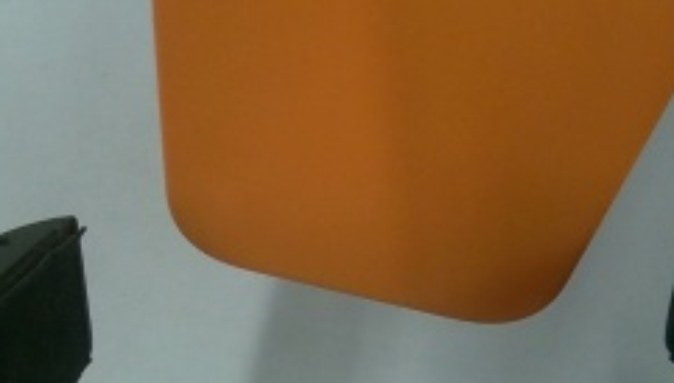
Operator: Checking: how far is the surface at [362, 222] from my camera right now?
Robot: 10.7 centimetres or so.
Operator: Tell me which of the surface at [311, 183] and the surface at [121, 348] is more distant from the lens.
Robot: That would be the surface at [121, 348].
Operator: How far back from the lens is the surface at [331, 124]?
Robot: Close to 9.6 centimetres.
Operator: Judge whether the surface at [552, 135] lies more than 4 centimetres away from the camera. True or false?
Robot: True
Operator: Say which is nearer to the lens: the surface at [636, 269] or the surface at [250, 113].
Robot: The surface at [250, 113] sits closer.
